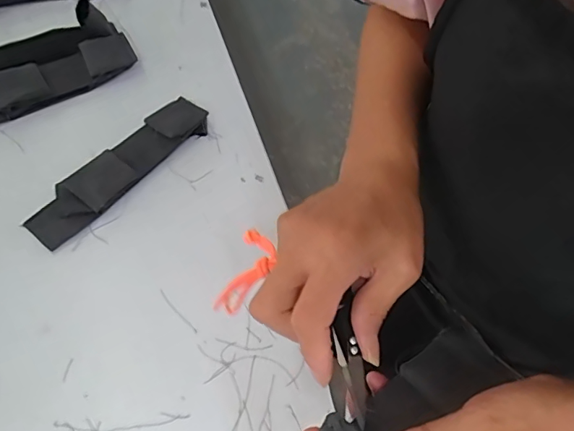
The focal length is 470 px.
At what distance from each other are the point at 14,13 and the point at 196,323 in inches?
17.58

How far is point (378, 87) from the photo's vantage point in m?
0.323

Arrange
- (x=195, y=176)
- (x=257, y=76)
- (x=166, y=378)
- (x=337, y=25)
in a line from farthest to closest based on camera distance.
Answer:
(x=337, y=25) > (x=257, y=76) > (x=195, y=176) > (x=166, y=378)

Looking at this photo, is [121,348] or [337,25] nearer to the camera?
[121,348]

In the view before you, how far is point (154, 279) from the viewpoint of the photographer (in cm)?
41.0

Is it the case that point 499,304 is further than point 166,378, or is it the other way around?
point 166,378

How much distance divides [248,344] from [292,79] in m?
1.267

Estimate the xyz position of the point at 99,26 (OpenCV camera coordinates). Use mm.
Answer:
(-201, -203, 506)

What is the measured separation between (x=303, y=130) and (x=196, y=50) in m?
0.938

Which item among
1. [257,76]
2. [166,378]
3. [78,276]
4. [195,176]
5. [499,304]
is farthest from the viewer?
[257,76]

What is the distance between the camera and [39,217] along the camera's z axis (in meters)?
0.431

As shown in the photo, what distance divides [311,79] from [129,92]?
1.133 meters

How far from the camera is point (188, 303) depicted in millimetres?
404

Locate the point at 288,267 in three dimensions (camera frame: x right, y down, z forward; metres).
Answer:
(0.001, 0.026, 0.232)

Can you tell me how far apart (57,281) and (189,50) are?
0.969 feet

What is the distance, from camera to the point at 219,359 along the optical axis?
1.254 ft

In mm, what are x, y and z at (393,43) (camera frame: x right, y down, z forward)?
(75, -121, 331)

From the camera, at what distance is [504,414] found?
21.2cm

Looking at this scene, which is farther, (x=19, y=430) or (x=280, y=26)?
(x=280, y=26)

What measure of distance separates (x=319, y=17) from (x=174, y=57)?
4.255ft

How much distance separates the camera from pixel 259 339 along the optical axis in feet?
1.286

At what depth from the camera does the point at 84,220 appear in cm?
42.9

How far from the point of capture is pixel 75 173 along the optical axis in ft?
1.444
